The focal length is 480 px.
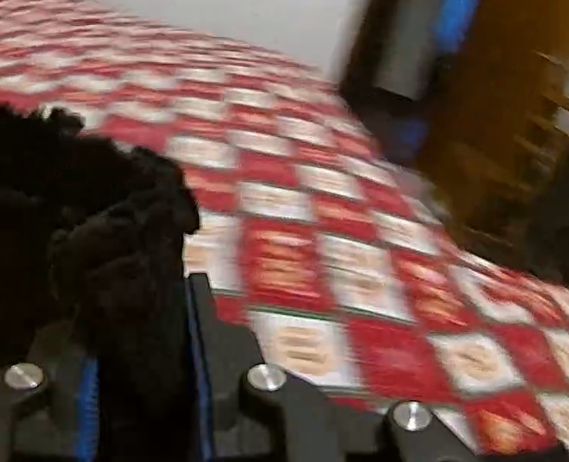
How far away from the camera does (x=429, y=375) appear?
1.380ft

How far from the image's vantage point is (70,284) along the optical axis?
8.4 centimetres

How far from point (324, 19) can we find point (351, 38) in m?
0.20

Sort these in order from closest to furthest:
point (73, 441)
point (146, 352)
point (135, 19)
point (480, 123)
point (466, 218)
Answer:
point (73, 441)
point (146, 352)
point (135, 19)
point (466, 218)
point (480, 123)

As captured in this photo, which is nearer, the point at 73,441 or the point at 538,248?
the point at 73,441

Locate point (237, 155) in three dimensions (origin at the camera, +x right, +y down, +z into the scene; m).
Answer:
(-0.066, -0.107, 0.675)

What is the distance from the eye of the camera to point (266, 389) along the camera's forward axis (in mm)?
78

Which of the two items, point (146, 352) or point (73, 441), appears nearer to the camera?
point (73, 441)

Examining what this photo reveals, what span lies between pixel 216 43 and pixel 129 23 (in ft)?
0.89

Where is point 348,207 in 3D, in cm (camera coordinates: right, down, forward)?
(8.8, -3.0, 65.3)

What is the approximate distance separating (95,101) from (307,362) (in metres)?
0.51

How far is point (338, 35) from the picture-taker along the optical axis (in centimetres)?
240.3

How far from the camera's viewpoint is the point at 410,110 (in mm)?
4425

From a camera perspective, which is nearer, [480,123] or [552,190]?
[552,190]

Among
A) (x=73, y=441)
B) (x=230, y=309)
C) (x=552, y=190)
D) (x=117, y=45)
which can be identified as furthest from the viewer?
(x=552, y=190)

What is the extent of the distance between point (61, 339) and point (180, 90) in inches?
32.59

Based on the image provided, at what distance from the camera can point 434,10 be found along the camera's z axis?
3985 millimetres

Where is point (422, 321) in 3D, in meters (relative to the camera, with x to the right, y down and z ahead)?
(0.151, 0.097, 0.493)

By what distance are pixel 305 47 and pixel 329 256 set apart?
6.871ft

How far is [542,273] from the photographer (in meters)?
1.83

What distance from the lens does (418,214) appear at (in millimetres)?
731

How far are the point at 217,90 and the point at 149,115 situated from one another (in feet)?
0.80

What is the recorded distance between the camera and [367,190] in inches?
28.80
